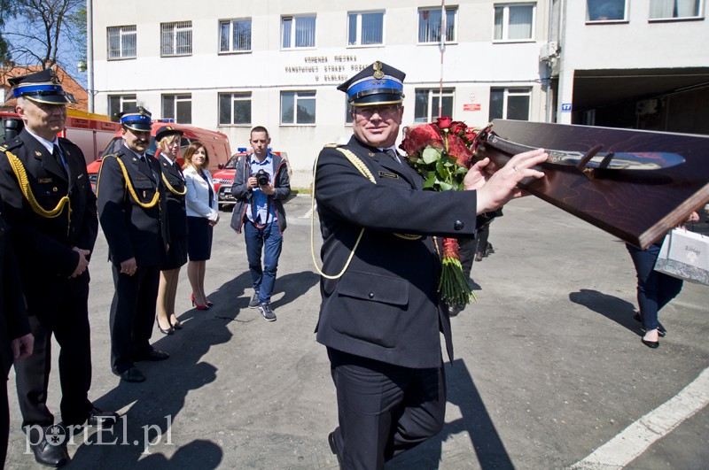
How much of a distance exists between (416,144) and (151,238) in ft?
8.99

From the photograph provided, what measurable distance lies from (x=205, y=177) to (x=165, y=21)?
20.2m

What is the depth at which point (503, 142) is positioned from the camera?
1.91 meters

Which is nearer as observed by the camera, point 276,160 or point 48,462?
point 48,462

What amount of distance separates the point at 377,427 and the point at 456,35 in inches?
795

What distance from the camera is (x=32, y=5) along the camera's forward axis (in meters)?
27.3

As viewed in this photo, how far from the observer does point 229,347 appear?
4629mm

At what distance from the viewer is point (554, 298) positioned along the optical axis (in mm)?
6324

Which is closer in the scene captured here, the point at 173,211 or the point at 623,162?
the point at 623,162

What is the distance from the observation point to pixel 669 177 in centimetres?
122

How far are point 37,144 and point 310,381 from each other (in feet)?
8.47

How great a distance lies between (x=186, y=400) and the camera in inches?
142

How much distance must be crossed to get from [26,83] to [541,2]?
67.1 ft

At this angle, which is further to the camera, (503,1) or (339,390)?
(503,1)

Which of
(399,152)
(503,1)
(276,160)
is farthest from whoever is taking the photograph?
(503,1)

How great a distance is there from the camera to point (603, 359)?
4.44 meters

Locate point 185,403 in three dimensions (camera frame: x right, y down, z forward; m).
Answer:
(-1.27, 1.27, 3.57)

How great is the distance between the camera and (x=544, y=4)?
1894cm

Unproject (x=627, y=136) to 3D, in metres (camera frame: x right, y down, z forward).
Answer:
(0.83, -0.30, 1.43)

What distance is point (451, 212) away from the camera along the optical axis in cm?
172

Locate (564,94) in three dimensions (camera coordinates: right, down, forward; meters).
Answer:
(7.56, -5.06, 16.98)

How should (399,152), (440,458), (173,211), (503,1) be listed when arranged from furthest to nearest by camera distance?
1. (503,1)
2. (173,211)
3. (440,458)
4. (399,152)

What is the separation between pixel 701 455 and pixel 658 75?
18.2 metres
